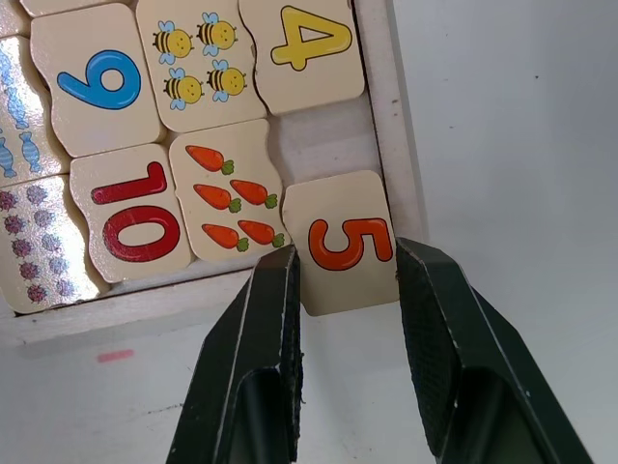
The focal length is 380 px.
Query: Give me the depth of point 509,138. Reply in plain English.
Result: Looks like 11 cm.
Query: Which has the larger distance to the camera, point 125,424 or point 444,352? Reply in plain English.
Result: My answer is point 125,424.
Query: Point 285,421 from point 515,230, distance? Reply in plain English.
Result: My estimate is 9 cm.
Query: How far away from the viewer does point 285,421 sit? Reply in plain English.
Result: Point 285,421 sits about 6 cm away.
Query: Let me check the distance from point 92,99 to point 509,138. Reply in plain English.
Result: It comes to 11 cm.
